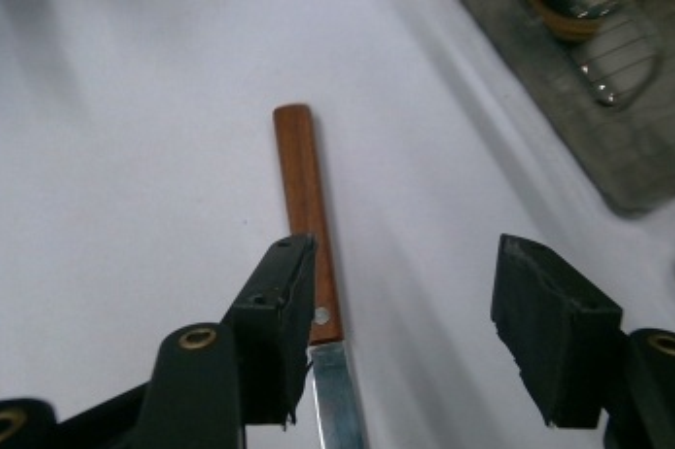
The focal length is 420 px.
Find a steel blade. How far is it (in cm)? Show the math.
Position in the image: (337, 416)
Edges: (316, 409), (359, 402)
Apparent span = sqrt((359 - 316)^2 + (409 - 402)^2) = 44 px
Actual span: about 1.5 cm
Distance = focal length * actual span / apparent span = 420 * 1.5 / 44 = 14.3 cm
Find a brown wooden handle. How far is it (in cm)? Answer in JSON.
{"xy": [304, 195], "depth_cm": 16.5}
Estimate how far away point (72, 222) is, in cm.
17.4
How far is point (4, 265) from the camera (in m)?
0.170
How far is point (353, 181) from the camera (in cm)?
17.6
